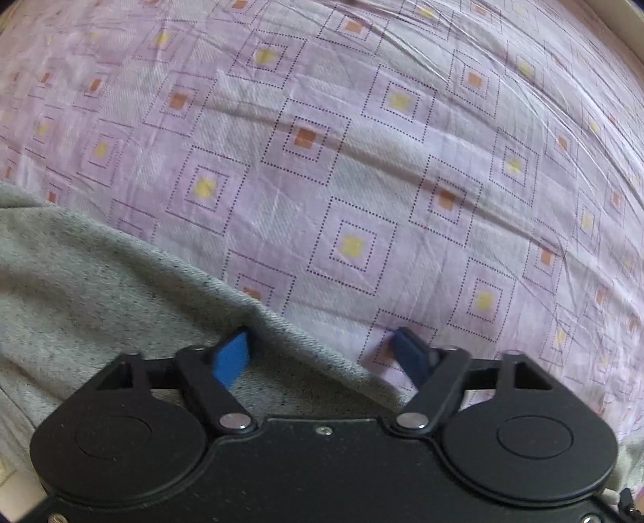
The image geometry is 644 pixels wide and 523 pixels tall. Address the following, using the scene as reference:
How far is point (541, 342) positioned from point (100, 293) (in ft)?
1.020

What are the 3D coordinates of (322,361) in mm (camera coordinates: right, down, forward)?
(-1, 48, 146)

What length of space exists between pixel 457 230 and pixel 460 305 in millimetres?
48

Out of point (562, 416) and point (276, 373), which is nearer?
point (562, 416)

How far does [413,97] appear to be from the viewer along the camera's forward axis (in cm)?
17.4

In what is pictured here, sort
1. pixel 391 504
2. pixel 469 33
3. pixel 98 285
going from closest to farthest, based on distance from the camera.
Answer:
pixel 391 504 → pixel 98 285 → pixel 469 33

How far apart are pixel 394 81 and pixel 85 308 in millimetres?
252

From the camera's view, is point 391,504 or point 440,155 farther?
point 440,155

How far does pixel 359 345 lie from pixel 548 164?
7.91 inches

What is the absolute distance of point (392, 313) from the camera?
0.581 ft

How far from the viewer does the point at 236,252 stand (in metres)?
0.171

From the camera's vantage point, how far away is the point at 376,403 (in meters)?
0.156

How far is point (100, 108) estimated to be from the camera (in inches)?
6.33

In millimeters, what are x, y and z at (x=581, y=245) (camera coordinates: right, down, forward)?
(215, -16, 185)

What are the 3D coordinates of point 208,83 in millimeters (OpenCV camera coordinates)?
(-79, -122, 167)

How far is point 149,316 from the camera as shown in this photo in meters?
0.154

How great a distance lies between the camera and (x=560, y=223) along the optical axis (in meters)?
0.183

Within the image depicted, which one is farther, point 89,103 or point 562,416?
point 89,103

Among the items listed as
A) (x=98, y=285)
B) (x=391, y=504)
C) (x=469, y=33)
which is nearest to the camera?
(x=391, y=504)

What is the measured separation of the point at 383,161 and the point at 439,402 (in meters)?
0.144

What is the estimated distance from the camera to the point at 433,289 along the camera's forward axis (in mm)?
178

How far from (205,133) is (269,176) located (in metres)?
0.053

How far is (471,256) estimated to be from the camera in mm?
179
